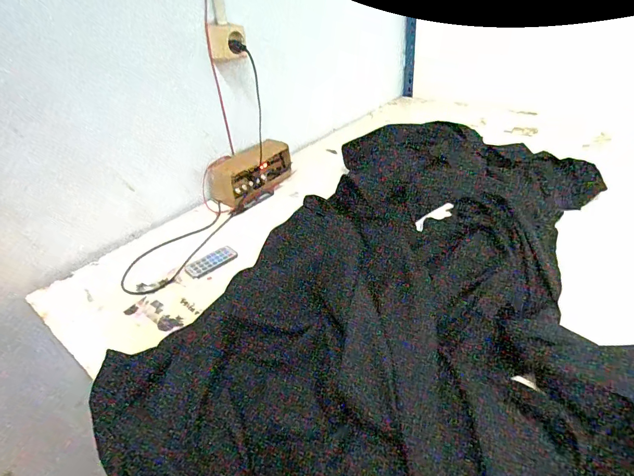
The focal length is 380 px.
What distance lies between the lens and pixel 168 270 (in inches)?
24.65

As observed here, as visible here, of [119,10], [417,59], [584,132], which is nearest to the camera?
[119,10]

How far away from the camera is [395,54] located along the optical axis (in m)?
1.23

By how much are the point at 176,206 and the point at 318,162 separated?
1.116 feet

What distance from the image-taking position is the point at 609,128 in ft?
2.99

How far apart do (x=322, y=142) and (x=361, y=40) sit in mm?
355

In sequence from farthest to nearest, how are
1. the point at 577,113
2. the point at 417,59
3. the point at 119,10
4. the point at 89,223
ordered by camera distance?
the point at 417,59
the point at 577,113
the point at 89,223
the point at 119,10

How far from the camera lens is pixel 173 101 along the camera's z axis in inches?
26.37

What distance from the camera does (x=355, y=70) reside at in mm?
1095

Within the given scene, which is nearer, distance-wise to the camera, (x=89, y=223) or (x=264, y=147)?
(x=89, y=223)

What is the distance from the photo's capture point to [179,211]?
80.2cm

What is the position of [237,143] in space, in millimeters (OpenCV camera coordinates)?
(-176, -209, 842)

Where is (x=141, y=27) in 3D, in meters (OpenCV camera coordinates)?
(-0.260, -0.312, 0.564)

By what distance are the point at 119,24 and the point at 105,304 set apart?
15.98 inches

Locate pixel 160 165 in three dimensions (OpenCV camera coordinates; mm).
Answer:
(-292, -136, 711)

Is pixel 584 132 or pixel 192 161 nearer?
pixel 192 161

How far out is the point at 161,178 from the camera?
2.391 feet

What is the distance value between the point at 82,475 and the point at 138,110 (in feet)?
2.78

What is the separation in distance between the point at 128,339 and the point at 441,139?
0.67 metres

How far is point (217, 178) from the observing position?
79.5cm

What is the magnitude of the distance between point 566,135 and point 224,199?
824mm

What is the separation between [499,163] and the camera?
0.72m
